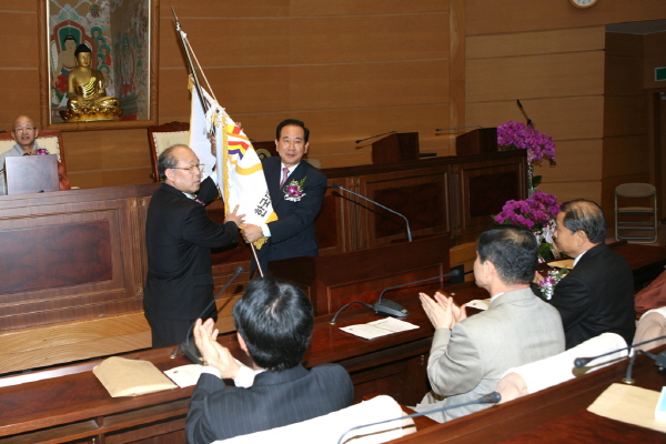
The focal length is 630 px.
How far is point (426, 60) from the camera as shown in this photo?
6.99 metres

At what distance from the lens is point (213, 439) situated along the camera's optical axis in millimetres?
1379

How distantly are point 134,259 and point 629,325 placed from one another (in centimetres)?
263

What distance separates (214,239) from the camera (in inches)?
113

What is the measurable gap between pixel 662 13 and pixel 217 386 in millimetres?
7162

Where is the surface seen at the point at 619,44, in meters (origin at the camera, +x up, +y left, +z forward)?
(2.15, -3.48, 7.66)

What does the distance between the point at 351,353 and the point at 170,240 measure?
1.02 meters

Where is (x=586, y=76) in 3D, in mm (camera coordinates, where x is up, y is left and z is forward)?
(1671, -2903, 7234)

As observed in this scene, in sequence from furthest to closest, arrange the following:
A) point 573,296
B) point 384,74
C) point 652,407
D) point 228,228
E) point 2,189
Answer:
point 384,74
point 2,189
point 228,228
point 573,296
point 652,407

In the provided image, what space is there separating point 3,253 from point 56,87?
128 inches

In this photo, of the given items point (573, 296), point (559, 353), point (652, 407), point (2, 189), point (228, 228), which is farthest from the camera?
point (2, 189)

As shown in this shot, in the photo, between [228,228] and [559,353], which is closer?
[559,353]

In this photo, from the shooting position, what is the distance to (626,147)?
25.6ft

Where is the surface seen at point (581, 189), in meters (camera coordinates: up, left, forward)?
(0.38, -2.90, 7.40)

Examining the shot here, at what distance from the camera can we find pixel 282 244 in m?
3.38

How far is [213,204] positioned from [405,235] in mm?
1645

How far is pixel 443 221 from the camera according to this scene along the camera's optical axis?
5172mm

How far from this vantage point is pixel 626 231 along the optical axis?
26.1ft

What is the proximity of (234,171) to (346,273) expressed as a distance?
0.85 m

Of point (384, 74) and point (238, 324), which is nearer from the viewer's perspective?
point (238, 324)

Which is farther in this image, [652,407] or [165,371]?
[165,371]

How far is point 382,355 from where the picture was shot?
2.56 metres

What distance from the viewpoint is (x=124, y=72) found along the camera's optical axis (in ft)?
20.5
